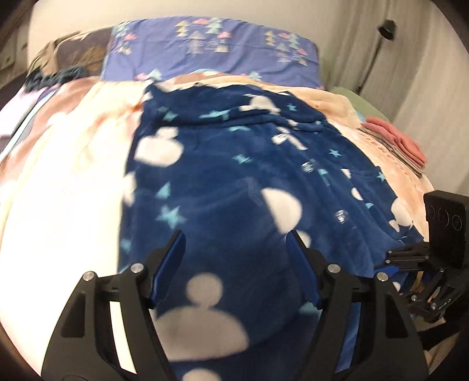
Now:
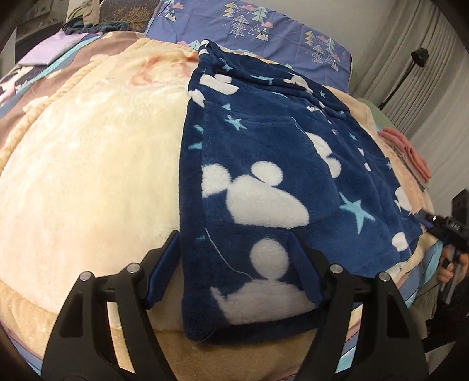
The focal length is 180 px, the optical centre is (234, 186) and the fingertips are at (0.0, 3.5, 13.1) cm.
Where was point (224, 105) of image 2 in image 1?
[162, 188]
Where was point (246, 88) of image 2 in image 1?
[196, 138]
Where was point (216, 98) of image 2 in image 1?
[153, 177]
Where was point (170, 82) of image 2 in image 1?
[114, 149]
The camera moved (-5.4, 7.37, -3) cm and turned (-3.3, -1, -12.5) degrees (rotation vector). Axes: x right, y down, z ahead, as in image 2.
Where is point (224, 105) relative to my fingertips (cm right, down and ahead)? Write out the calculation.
Match in image 1: (162, 188)
Lens distortion: too large to triangulate
Depth ≈ 20.2 cm
Right of the camera ≈ -1.2 cm
Down from the camera ≈ -9.9 cm
From the fingertips = (right, down, depth) − fingertips = (-1.2, -9.9, 20.2) − (0.0, 3.5, 13.1) = (-1.2, -13.4, 7.1) cm
Would the fingertips close on that exact spot? no
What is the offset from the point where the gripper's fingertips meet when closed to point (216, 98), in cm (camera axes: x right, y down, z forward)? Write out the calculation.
Match in image 1: (153, 177)
Lens distortion: small
Corrected for the turn = (153, 177) rotated by (3.3, 1, 12.5) degrees = (161, 150)
Shift in x = 161 − 216 = -55 px
Pixels from centre = 161 − 234 = -73 px
Depth = (focal length × move right − pixels from centre × move ahead) ÷ shift = (180 × (-5.4) − (-73) × (-3)) ÷ (-55) = (-972 − 219) ÷ (-55) = -1191 ÷ (-55) = 21.7 cm
Right of the camera ≈ -2.4 cm
Down from the camera ≈ -11.7 cm
From the fingertips = (right, down, depth) − fingertips = (-2.4, -11.7, 21.7) − (0.0, 3.5, 13.1) = (-2.4, -15.2, 8.6) cm
Would the fingertips close on that exact spot? no
